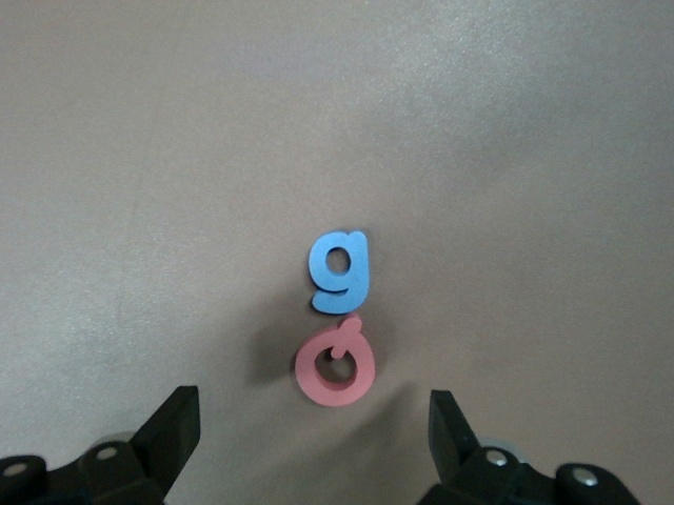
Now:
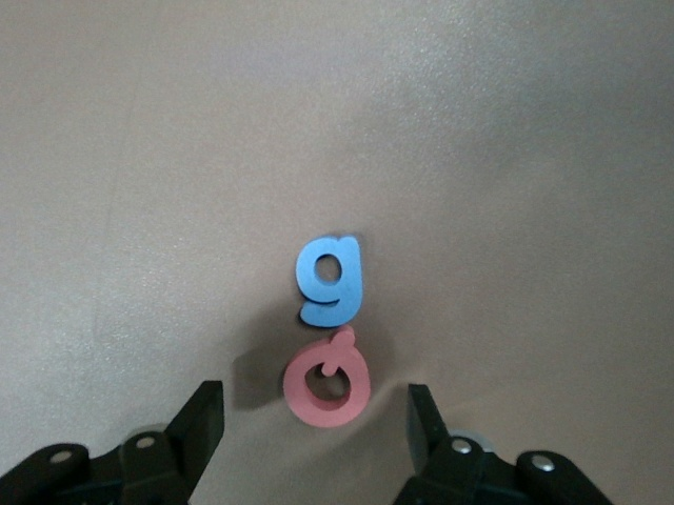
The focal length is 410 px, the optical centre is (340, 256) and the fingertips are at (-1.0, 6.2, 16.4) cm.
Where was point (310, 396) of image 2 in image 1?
[319, 377]
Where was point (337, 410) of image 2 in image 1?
[344, 391]
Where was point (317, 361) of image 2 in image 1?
[327, 345]
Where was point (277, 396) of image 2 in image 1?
[288, 376]
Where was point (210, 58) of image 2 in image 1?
[231, 66]
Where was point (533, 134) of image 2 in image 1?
[523, 141]
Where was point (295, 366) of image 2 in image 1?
[306, 350]
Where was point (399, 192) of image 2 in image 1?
[403, 191]
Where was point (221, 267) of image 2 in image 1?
[238, 259]
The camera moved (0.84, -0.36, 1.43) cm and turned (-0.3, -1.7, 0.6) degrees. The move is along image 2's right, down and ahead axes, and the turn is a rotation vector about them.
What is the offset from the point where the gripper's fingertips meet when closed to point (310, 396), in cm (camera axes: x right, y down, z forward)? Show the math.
Match in image 1: (319, 377)
Lens distortion: small
Without the rotation = (319, 377) rotated by (0.3, 1.7, -0.6) degrees = (332, 375)
Parallax in x = 332 - 310 = 22 px
Pixels from centre = 332 - 340 = -8 px
Depth = (focal length × move right - pixels from centre × move ahead) / parallax = (410 × 0.84 - (-8) × 1.43) / 22 = (344.4 - (-11.44)) / 22 = 355.84 / 22 = 16.2 cm
Right of the camera = (x - centre x) × depth / focal length = (310 - 340) × 16.2 / 410 = -1.2 cm
Down from the camera = (y - centre y) × depth / focal length = (396 - 256) × 16.2 / 410 = 5.5 cm
From the fingertips = (right, down, depth) - fingertips = (-1.2, 5.5, 16.2) - (-1.0, 6.2, 16.4) = (-0.2, -0.7, -0.2) cm
Between the fingers? yes
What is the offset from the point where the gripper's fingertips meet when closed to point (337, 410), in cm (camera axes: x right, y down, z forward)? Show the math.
Match in image 1: (344, 391)
Lens distortion: small
Without the rotation = (344, 391) rotated by (0.3, 1.7, -0.6) degrees = (358, 389)
Parallax in x = 358 - 337 = 21 px
Pixels from centre = 358 - 340 = 18 px
Depth = (focal length × move right - pixels from centre × move ahead) / parallax = (410 × 0.84 - 18 × 1.43) / 21 = (344.4 - 25.74) / 21 = 318.66 / 21 = 15.2 cm
Right of the camera = (x - centre x) × depth / focal length = (337 - 340) × 15.2 / 410 = -0.1 cm
Down from the camera = (y - centre y) × depth / focal length = (410 - 256) × 15.2 / 410 = 5.7 cm
From the fingertips = (right, down, depth) - fingertips = (-0.1, 5.7, 15.2) - (-1.0, 6.2, 16.4) = (0.9, -0.5, -1.2) cm
Between the fingers? yes
